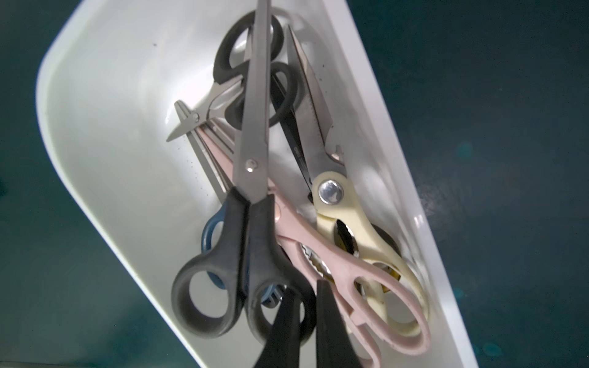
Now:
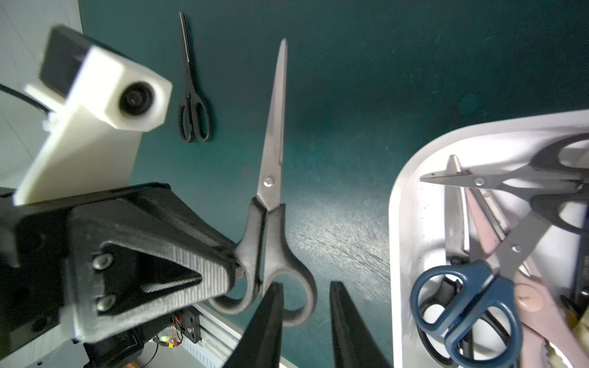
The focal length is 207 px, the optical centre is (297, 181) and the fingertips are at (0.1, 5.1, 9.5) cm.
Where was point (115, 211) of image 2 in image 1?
out of view
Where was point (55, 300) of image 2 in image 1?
out of view
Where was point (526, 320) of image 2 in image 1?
[278, 230]
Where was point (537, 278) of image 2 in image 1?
[272, 188]
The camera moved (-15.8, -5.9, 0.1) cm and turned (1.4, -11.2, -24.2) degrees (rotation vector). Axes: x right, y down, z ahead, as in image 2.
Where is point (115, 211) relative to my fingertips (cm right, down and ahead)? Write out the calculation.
Match in image 1: out of view, so can't triangulate
Depth by eye: about 10.1 cm
Right of the camera = (x - centre x) * depth / focal length = (115 - 297) * 10.1 / 207 = -8.9 cm
Down from the camera = (y - centre y) * depth / focal length = (211 - 181) * 10.1 / 207 = 1.5 cm
From the fingertips = (right, down, depth) - fingertips = (-8.9, 1.5, 10.1) - (0.1, 5.1, 9.5) = (-9.0, -3.6, 0.6) cm
Would the fingertips close on that exact spot? no
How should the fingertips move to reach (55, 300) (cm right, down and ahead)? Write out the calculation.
Match in image 1: out of view, so can't triangulate
Depth by eye: about 9.6 cm
Right of the camera: about -11.3 cm
Down from the camera: about 5.2 cm
From the fingertips = (right, down, depth) - fingertips = (-11.3, 5.2, 9.6) - (0.1, 5.1, 9.5) = (-11.4, 0.1, 0.1) cm
Would the fingertips close on that exact spot? no
